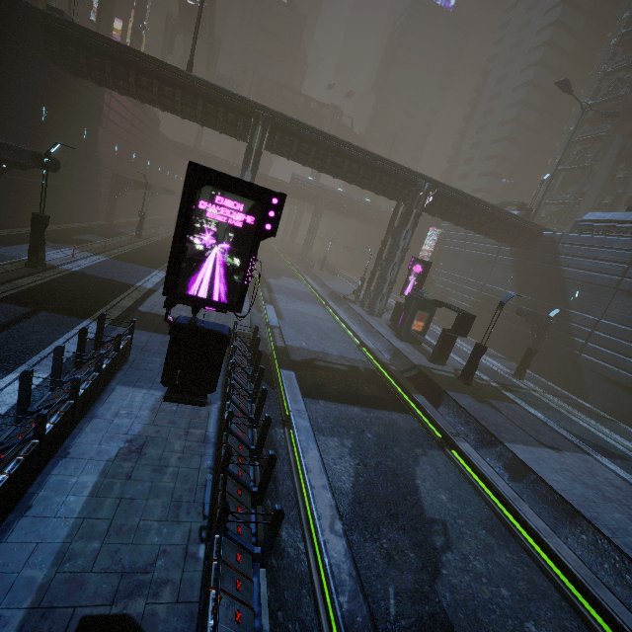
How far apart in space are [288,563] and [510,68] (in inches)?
3246

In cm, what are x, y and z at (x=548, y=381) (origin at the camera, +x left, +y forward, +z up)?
(-1901, 2583, -537)

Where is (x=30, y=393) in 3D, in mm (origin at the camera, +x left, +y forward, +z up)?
(5714, 6316, -1549)

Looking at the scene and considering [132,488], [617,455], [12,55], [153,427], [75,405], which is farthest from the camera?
[12,55]

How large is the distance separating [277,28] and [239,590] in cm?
9201

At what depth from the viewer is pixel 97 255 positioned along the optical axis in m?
19.9

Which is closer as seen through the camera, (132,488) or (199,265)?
(132,488)

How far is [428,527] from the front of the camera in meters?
8.67

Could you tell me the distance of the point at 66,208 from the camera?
82.9ft

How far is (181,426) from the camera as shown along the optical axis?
785cm

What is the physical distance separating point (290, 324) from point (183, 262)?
15.0 m

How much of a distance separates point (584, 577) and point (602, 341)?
21.2 meters

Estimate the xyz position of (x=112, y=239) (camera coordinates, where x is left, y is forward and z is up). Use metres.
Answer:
(16.41, 25.42, 6.16)

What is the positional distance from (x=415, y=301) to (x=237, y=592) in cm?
2071

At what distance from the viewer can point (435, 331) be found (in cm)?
3173

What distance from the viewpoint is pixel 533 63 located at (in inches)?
2142

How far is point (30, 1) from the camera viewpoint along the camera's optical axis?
74.5 ft

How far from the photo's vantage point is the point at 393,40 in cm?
7994

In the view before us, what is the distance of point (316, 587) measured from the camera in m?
6.12

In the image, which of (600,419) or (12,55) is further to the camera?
(600,419)

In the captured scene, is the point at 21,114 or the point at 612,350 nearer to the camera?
the point at 21,114

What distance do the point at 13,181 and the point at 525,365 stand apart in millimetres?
35126

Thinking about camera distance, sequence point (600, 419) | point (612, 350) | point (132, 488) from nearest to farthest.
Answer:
1. point (132, 488)
2. point (600, 419)
3. point (612, 350)
